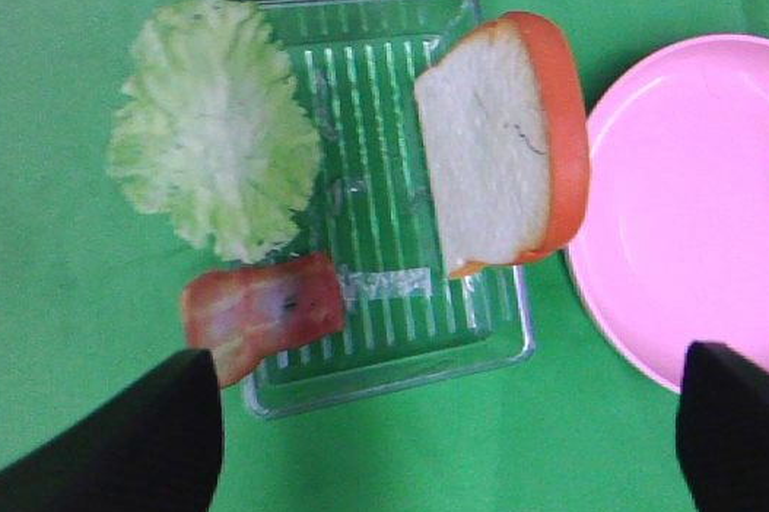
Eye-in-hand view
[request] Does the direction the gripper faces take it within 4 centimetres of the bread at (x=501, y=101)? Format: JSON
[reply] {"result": true}
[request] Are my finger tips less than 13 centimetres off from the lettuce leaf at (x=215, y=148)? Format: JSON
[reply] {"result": false}
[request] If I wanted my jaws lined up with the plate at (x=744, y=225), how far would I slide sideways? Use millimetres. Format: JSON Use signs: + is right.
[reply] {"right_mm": 180}
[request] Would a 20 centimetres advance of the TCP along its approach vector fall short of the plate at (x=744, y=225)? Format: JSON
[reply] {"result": true}
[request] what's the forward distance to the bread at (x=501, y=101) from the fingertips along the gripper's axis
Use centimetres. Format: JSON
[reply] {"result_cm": 18.8}
